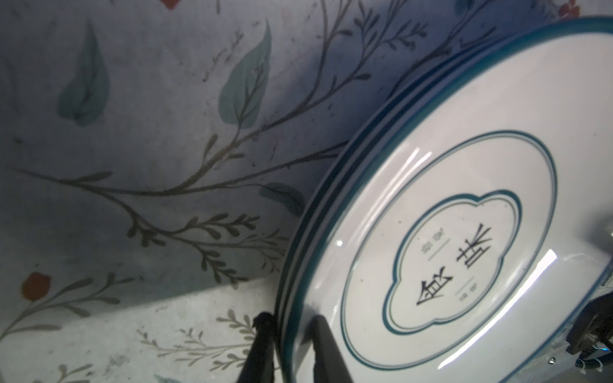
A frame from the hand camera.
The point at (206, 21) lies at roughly 2.8 in from the camera.
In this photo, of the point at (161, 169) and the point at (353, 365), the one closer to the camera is the point at (161, 169).
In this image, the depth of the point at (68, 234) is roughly 3.1 in.
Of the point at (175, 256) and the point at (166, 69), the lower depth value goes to the point at (166, 69).
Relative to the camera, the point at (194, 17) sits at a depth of 2.8 in.
